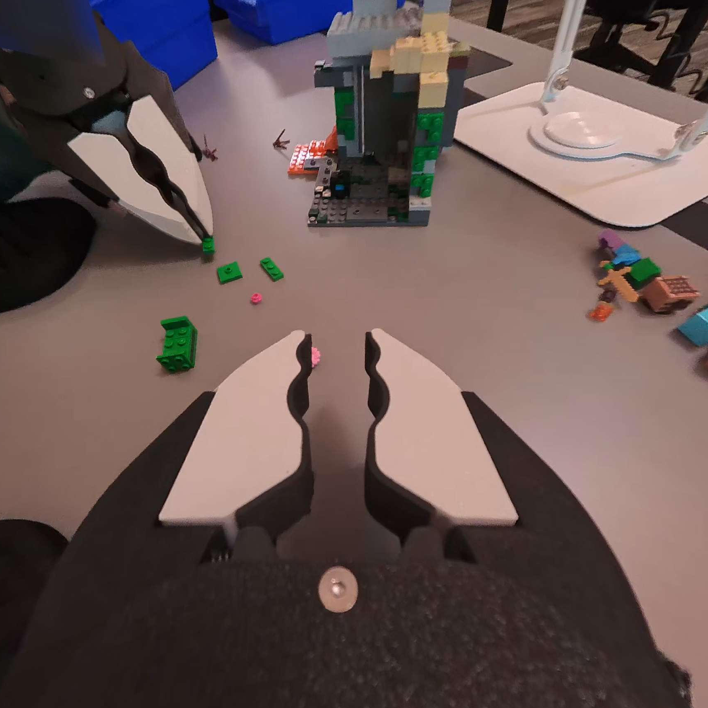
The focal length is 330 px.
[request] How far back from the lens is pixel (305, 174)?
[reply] 31.9cm
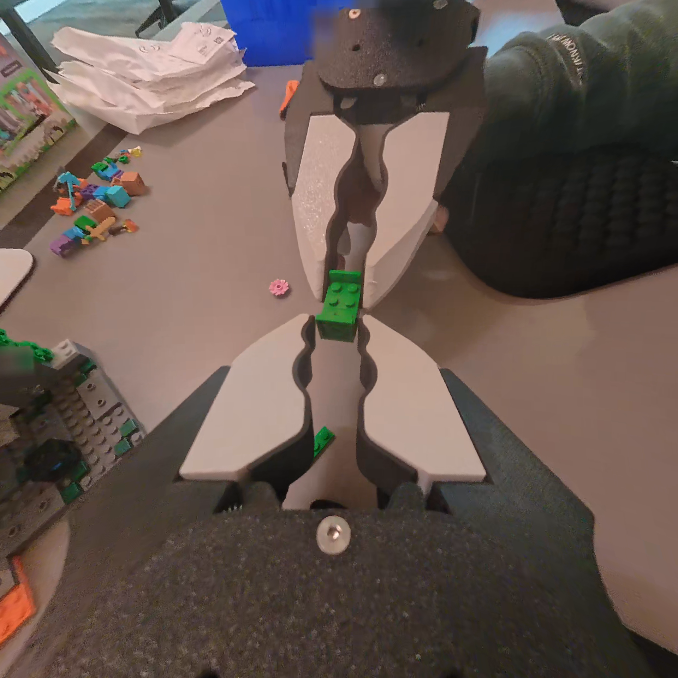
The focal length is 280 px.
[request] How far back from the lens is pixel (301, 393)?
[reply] 8.4cm
